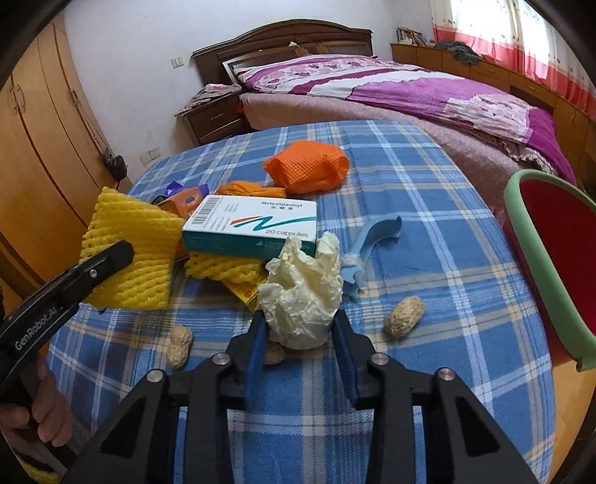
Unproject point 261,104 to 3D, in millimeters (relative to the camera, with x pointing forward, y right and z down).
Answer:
(1187, -234, -967)

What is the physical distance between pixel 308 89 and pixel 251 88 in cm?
66.5

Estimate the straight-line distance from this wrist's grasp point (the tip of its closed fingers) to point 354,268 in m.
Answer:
0.048

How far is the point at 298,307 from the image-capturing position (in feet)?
0.350

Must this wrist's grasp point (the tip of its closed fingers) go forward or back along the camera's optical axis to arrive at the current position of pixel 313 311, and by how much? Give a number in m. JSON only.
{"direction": "back", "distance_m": 0.021}

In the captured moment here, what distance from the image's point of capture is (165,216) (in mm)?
147

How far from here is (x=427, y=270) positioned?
148 millimetres

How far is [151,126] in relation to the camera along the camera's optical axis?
132.8cm

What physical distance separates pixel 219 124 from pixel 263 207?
1.656 m

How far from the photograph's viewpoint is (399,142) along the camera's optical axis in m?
0.277

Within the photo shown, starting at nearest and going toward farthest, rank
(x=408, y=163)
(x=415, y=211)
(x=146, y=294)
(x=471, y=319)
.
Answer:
1. (x=471, y=319)
2. (x=146, y=294)
3. (x=415, y=211)
4. (x=408, y=163)

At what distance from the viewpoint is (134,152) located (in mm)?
1366

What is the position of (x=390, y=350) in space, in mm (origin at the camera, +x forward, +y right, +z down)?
(121, 54, 54)

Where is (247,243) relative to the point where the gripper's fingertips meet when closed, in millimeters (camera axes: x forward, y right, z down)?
(9, -33, -46)

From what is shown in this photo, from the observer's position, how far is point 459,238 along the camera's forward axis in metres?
0.159

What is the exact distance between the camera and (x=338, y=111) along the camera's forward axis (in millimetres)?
773

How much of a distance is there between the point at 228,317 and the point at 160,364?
69 mm

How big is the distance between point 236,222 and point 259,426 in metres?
0.128

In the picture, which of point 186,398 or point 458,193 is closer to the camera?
point 186,398

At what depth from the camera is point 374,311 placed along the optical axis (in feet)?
0.451

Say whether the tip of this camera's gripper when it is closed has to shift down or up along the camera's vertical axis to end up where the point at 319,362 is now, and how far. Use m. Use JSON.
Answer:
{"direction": "down", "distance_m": 0.025}

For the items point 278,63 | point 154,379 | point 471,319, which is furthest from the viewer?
point 278,63

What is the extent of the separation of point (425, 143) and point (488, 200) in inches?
15.33

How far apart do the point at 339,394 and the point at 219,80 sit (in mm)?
2148

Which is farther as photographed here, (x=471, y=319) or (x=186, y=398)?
(x=471, y=319)

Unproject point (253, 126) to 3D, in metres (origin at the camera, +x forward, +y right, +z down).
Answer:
(1.431, -0.331, -0.960)
